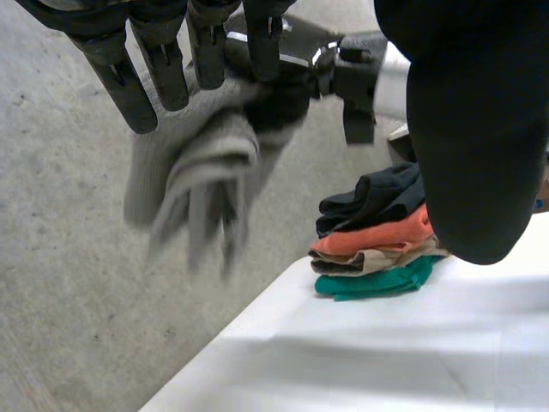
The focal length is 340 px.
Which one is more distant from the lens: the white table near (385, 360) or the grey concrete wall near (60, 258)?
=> the grey concrete wall
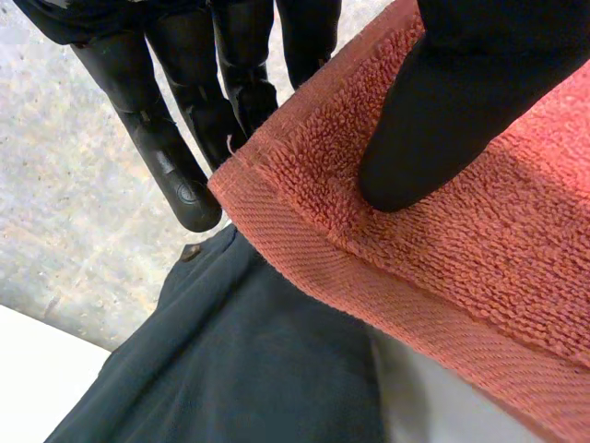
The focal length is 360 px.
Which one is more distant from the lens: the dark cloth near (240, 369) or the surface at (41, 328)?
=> the surface at (41, 328)
